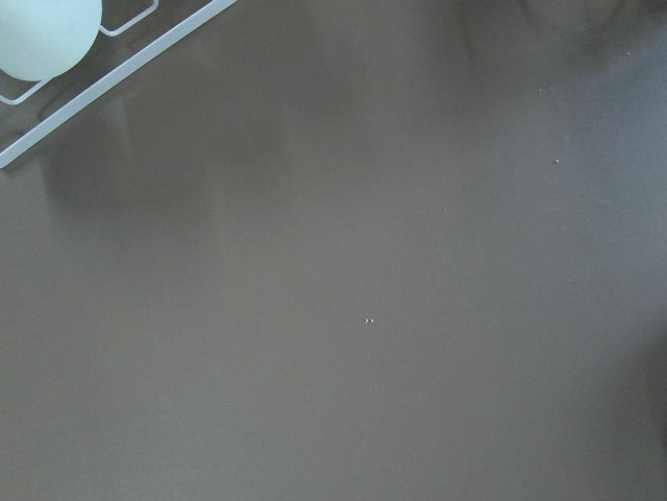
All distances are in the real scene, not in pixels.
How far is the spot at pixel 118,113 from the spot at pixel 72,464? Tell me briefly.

Estimated: 0.261 m.

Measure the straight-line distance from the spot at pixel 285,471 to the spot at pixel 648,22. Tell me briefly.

Looks like 0.415 m.

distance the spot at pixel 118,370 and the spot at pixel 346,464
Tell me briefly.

Around 0.179 m, point to point.

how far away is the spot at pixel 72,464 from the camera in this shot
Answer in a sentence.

I'd estimate 0.353 m.

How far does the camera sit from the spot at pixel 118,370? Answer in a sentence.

Its depth is about 0.354 m.

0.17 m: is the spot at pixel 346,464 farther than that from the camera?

Yes

